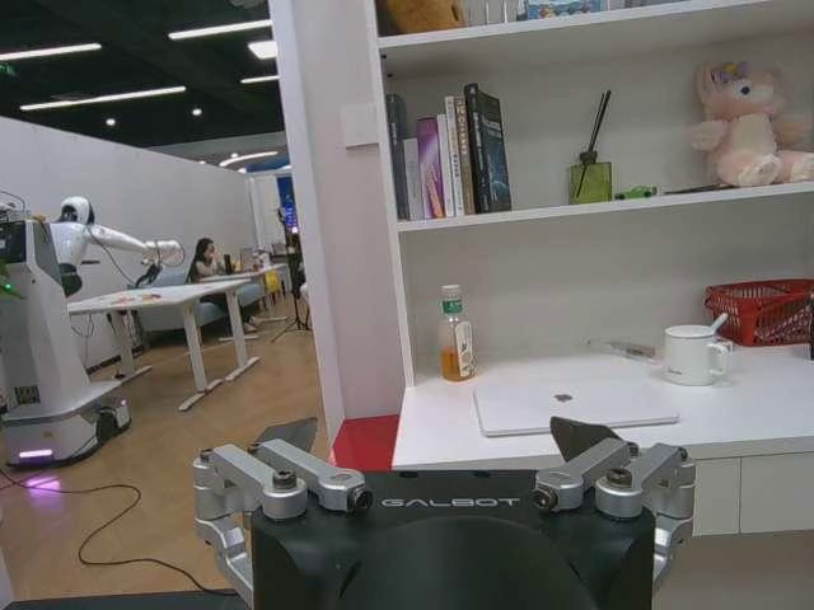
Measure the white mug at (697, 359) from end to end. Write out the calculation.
Physical size ~ 10.6 cm
Edges: (697, 325), (697, 385)
Size in pixels = 385 - 325 = 60 px
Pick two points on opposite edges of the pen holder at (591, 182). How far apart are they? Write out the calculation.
Physical size ~ 9.0 cm
Edges: (570, 184), (610, 182)
Size in pixels = sqrt((610 - 570)**2 + (184 - 182)**2) = 40 px
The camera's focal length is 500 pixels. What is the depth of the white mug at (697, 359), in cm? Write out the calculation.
Depth = focal length * physical size / size in pixels = 500 * 10.6 / 60 = 88.3 cm
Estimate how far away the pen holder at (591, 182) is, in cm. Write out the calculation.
Depth = focal length * physical size / size in pixels = 500 * 9.0 / 40 = 112.5 cm
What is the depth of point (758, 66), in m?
1.10
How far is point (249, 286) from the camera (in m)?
5.51
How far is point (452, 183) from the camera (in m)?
1.01
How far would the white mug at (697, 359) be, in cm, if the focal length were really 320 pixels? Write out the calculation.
Depth = focal length * physical size / size in pixels = 320 * 10.6 / 60 = 56.5 cm
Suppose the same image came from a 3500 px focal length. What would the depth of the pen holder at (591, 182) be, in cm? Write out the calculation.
Depth = focal length * physical size / size in pixels = 3500 * 9.0 / 40 = 787.5 cm
